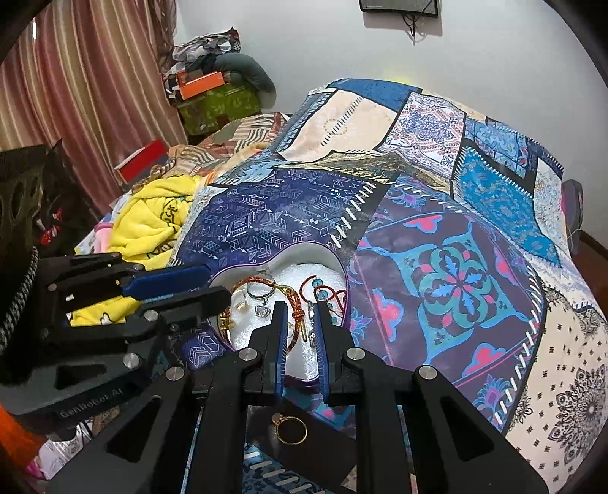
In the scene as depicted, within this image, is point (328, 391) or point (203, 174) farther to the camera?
point (203, 174)

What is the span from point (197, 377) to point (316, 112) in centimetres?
54.4

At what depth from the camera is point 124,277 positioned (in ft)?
0.374

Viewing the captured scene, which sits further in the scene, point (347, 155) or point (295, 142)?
point (295, 142)

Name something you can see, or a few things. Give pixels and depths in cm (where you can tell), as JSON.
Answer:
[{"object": "loose gold ring", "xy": [291, 431]}, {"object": "patchwork bedspread", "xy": [456, 266], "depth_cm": 15.7}, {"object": "yellow blanket", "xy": [152, 220], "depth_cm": 40.4}, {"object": "purple heart-shaped tin", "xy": [344, 272], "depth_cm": 15.3}]

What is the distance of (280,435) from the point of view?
0.376 ft

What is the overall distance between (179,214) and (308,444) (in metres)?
0.439

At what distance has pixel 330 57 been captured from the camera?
1.014 meters

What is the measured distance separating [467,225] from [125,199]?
920 millimetres

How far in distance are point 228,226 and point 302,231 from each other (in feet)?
0.248

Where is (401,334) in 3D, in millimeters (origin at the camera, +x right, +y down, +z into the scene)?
(75, 59, 149)

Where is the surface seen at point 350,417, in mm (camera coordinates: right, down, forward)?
(35, 108, 122)

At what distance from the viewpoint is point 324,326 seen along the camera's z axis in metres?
0.097

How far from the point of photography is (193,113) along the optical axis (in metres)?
1.285

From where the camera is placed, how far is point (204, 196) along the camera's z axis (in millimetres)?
333

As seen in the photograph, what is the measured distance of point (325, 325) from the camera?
98 millimetres

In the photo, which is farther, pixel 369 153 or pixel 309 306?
pixel 369 153

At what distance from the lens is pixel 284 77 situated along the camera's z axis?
1.255 meters
